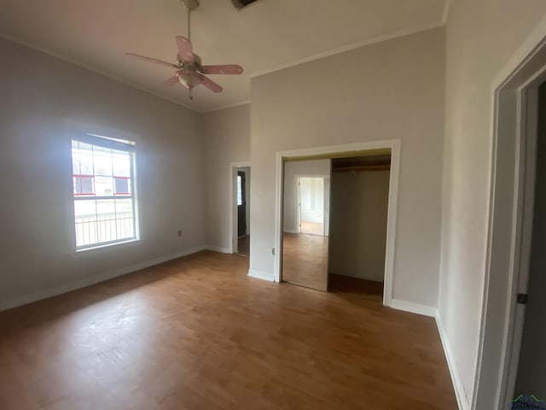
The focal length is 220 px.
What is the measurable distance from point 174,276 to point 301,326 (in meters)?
2.37

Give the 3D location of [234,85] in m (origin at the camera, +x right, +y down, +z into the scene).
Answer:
(-0.68, -2.07, 3.84)

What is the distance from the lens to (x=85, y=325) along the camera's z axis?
2.34m

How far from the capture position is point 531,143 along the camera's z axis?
106 cm

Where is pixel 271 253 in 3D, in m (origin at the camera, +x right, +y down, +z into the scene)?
(-0.02, 0.77, 3.52)

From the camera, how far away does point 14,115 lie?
2625 mm

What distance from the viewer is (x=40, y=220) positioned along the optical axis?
2848 mm

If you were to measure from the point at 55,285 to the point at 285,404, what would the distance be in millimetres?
3429

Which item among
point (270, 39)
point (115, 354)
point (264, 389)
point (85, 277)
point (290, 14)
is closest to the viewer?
point (264, 389)

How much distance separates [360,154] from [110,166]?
12.8 ft

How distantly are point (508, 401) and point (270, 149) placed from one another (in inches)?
127

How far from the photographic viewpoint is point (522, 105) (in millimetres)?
1073

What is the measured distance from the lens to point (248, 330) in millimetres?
2258

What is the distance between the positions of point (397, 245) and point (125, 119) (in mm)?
4555

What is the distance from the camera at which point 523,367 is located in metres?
1.27

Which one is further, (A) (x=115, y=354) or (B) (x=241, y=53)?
(B) (x=241, y=53)

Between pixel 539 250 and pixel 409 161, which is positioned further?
pixel 409 161

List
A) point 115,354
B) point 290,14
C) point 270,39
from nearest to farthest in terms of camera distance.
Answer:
point 115,354, point 290,14, point 270,39

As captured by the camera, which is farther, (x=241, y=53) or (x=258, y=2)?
(x=241, y=53)

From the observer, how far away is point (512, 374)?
116 cm

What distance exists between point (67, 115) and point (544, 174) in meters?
4.78

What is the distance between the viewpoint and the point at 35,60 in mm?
2762

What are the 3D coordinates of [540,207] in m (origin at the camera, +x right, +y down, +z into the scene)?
(1.41, 0.02, 1.17)
